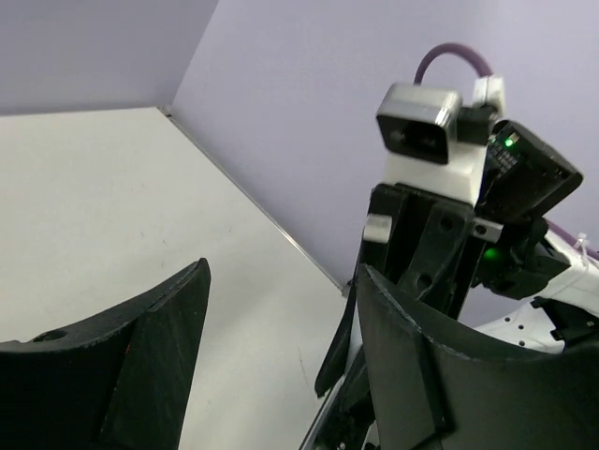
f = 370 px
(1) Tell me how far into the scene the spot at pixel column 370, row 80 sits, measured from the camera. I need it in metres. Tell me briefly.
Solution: Estimated at 0.712 m.
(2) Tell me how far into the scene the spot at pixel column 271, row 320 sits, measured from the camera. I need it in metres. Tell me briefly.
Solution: Estimated at 0.646 m.
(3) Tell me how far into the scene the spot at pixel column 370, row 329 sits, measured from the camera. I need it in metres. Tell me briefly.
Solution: Estimated at 0.123 m.
